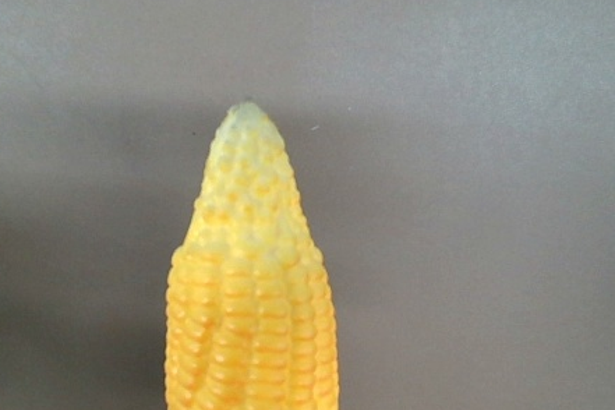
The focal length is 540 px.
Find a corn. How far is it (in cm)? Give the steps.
Pixel: (253, 352)
Endpoints: (166, 348), (335, 348)
Span in pixels = 335 - 166 = 169 px
Real span ~ 3.9 cm
Depth = focal length * real span / span in pixels = 540 * 3.9 / 169 = 12.5 cm
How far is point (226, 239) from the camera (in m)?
0.117
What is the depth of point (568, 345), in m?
0.362
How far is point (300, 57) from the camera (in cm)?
33.6
